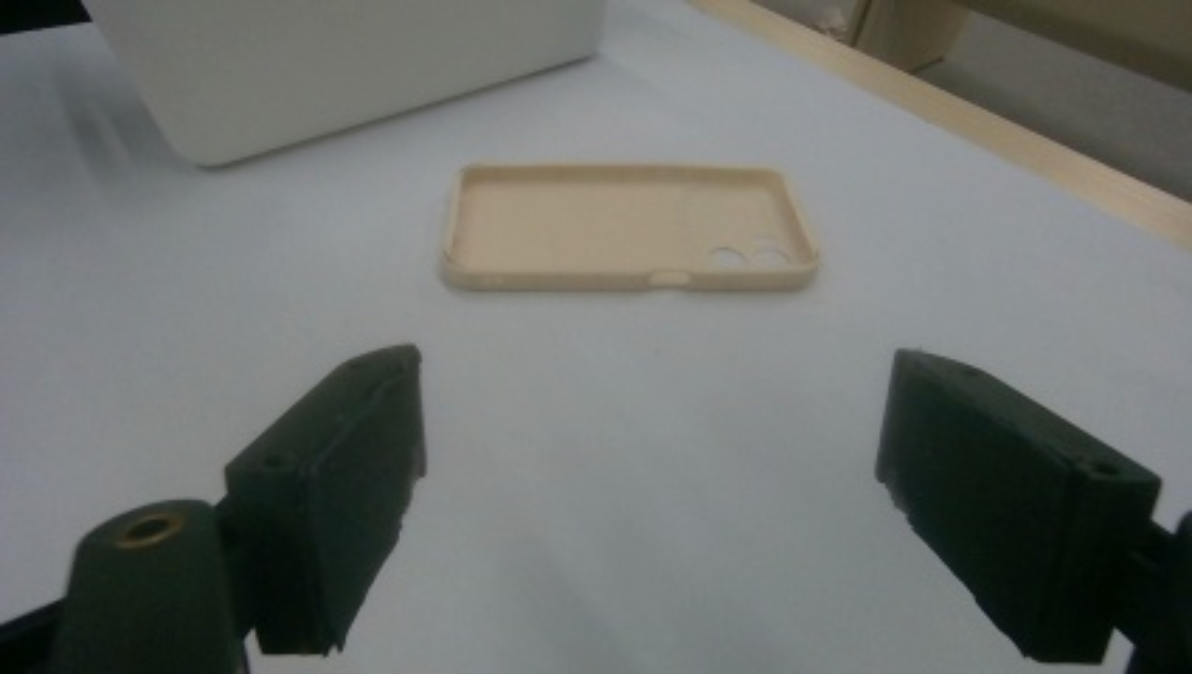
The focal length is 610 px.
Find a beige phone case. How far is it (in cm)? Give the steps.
Location: (560, 228)
Opposite edges: (451, 227), (805, 227)
Apparent span = 805 - 451 = 354 px
Real span ≈ 16.8 cm
Depth = focal length * real span / apparent span = 610 * 16.8 / 354 = 28.9 cm
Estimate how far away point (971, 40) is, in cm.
211.3
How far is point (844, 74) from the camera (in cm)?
45.4
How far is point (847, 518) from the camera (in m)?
0.202
